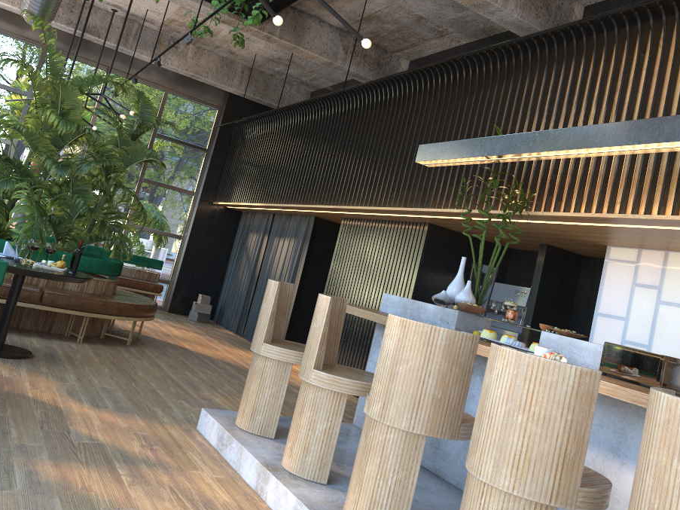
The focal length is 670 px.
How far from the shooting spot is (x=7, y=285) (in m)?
6.78

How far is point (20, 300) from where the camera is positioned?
6842mm

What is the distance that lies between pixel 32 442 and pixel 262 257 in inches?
281

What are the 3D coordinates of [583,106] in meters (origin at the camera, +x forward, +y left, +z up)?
(4.82, -1.83, 1.12)

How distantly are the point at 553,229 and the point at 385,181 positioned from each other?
7.33ft

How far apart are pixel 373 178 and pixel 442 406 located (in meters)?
4.64

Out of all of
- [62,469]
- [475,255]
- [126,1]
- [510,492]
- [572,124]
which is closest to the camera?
[510,492]

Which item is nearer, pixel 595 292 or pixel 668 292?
pixel 668 292

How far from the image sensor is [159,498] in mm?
3451

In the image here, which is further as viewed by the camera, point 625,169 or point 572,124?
point 572,124

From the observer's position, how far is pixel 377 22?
8.22 meters

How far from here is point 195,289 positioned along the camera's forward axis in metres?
12.3

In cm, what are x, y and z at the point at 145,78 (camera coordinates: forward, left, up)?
(1174, 332, 303)

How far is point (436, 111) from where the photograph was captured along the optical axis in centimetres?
651

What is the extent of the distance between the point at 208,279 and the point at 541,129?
27.3 ft

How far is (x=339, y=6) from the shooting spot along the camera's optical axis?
26.4 feet

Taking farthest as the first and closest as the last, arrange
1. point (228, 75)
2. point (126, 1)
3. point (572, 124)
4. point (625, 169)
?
point (228, 75) > point (126, 1) > point (572, 124) > point (625, 169)

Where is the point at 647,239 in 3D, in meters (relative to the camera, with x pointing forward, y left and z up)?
(4.73, -2.27, 0.11)

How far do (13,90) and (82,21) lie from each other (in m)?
1.58

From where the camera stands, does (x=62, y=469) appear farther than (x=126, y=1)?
No

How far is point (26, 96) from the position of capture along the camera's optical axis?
11.0 m

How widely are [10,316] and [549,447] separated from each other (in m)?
5.05

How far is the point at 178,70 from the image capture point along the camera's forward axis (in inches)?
445
